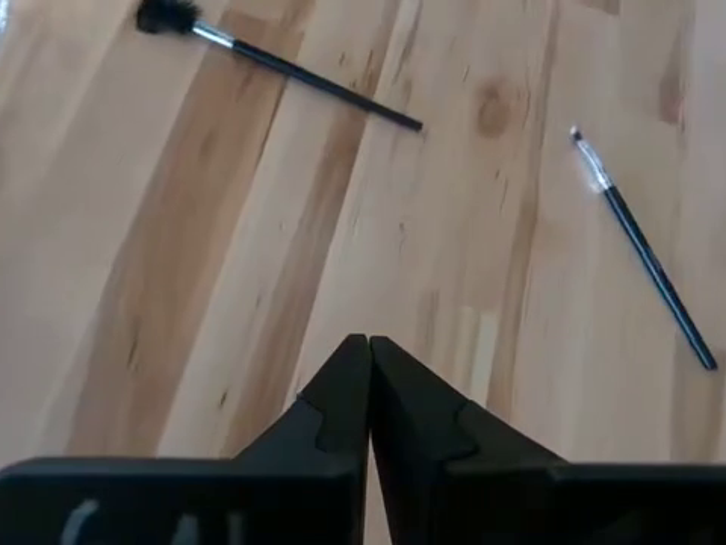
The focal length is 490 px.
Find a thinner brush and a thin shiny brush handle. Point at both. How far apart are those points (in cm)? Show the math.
Thinner brush: at (607, 186), depth ≈ 25.9 cm
Thin shiny brush handle: at (268, 59), depth ≈ 24.6 cm
Gap across the image ≈ 18.9 cm
Depth gap = 25.9 − 24.6 = 1.3 cm
Total distance = √(gap across the image² + depth gap²) = √(18.9² + 1.3²) = 18.9 cm
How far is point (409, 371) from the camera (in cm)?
8.6
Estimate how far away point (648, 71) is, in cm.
29.1
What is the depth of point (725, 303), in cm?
25.5
